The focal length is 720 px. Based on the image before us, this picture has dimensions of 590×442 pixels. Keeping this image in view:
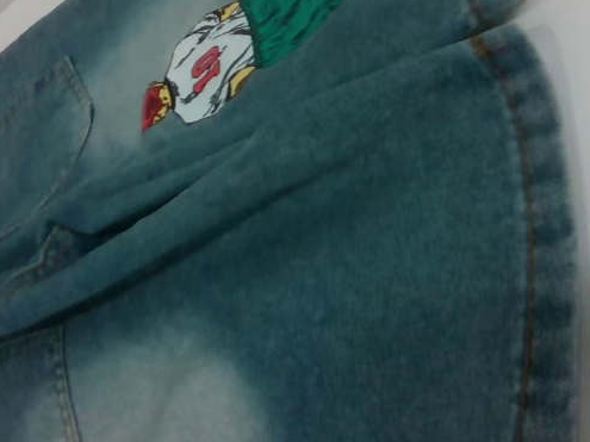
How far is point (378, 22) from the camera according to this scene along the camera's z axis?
282mm

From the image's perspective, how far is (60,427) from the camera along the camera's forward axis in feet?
1.149

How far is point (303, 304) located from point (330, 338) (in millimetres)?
19

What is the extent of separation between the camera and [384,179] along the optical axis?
256 millimetres

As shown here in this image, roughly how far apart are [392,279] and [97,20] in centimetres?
28.4

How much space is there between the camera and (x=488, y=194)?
23.0cm

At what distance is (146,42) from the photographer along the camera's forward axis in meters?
0.397

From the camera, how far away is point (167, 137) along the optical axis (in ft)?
1.171

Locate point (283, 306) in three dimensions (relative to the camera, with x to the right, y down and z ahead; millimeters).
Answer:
(-5, 33, 276)

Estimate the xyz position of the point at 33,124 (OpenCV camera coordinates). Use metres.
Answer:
(-0.165, -0.061, 0.458)

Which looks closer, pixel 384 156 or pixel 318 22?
pixel 384 156

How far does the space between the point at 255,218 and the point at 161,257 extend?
0.184 feet

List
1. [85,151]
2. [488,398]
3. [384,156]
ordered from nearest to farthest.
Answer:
1. [488,398]
2. [384,156]
3. [85,151]

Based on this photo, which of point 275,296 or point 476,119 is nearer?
point 476,119

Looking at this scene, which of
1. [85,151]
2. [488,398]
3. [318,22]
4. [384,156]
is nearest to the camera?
[488,398]

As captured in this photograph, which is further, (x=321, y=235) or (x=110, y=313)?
(x=110, y=313)

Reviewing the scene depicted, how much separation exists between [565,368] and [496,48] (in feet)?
0.344

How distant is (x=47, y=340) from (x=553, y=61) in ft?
0.918

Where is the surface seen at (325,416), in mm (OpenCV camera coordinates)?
(11, 67, 250)

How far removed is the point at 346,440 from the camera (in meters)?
0.242

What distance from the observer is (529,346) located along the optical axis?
0.209m

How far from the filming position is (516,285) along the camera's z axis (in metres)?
0.216

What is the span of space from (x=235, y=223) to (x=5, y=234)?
0.185m
